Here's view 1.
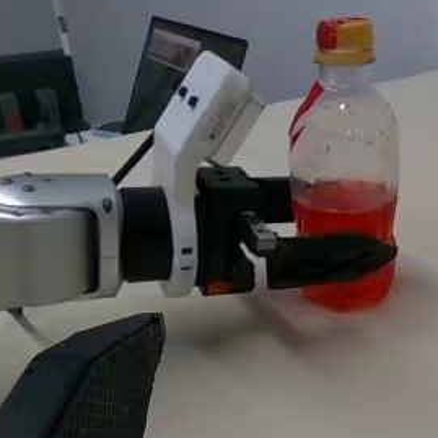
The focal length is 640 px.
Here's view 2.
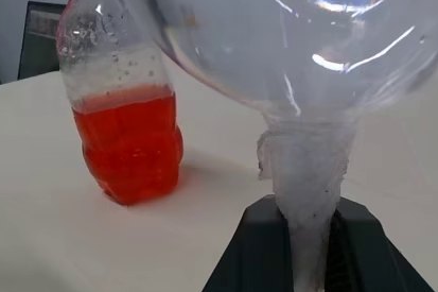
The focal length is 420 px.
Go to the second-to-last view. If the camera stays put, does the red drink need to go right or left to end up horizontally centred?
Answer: left
